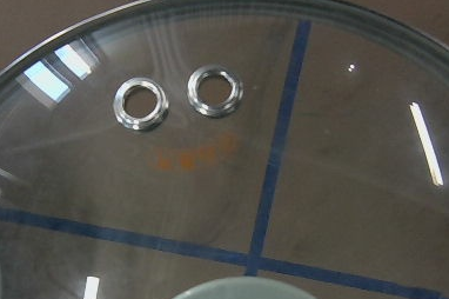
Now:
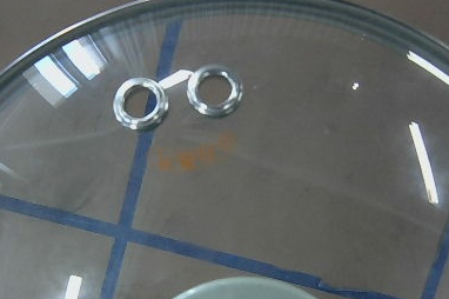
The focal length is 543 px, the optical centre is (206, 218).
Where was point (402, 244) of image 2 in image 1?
out of view
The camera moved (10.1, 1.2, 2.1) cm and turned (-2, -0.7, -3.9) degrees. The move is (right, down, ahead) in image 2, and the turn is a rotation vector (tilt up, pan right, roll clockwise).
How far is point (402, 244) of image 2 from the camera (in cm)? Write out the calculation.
Same point in image 1: out of view, so can't triangulate
Estimated depth: about 37.7 cm
